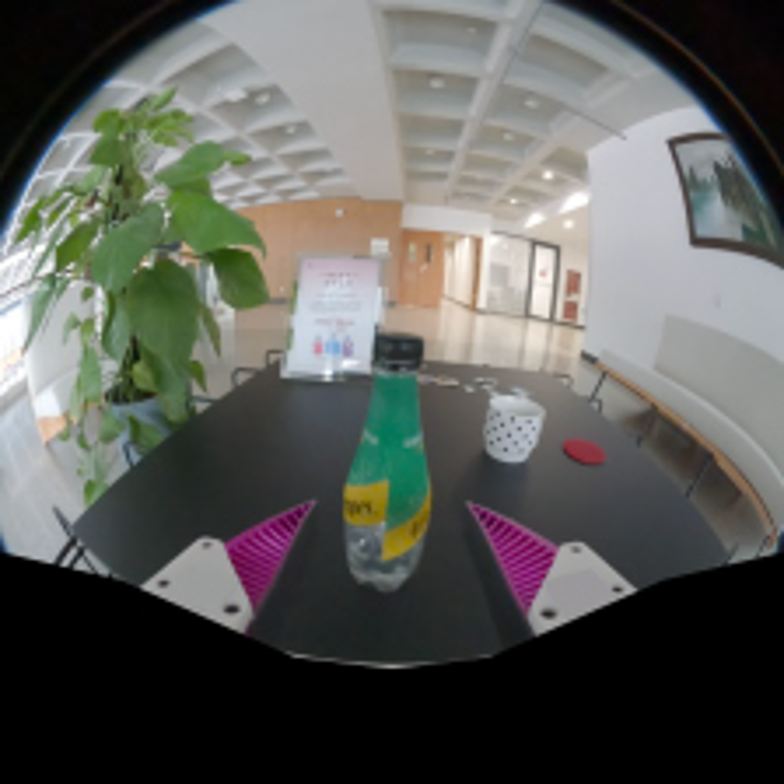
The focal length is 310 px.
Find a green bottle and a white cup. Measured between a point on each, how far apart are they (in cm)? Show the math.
Green bottle: pixel (386, 484), depth ≈ 18.2 cm
White cup: pixel (512, 425), depth ≈ 40.9 cm
Gap in the image plane ≈ 17.4 cm
Depth gap = 40.9 - 18.2 = 22.7 cm
Straight-line distance = sqrt(gap in the image plane^2 + depth gap^2) = sqrt(17.4^2 + 22.7^2) = 28.6 cm
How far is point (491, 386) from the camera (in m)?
0.777
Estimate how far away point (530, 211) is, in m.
6.042
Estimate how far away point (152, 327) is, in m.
0.438
